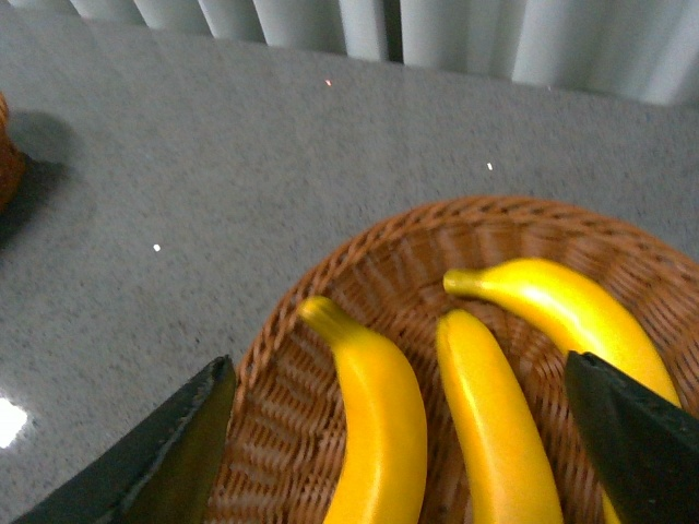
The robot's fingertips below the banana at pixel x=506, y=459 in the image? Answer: no
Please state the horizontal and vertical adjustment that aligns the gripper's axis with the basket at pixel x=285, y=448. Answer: 4.4 centimeters to the left, 13.8 centimeters down
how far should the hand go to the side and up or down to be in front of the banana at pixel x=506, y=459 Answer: 6.0 centimeters to the right, 9.8 centimeters down
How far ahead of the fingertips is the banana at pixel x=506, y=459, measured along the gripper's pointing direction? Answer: approx. 4.7 centimeters
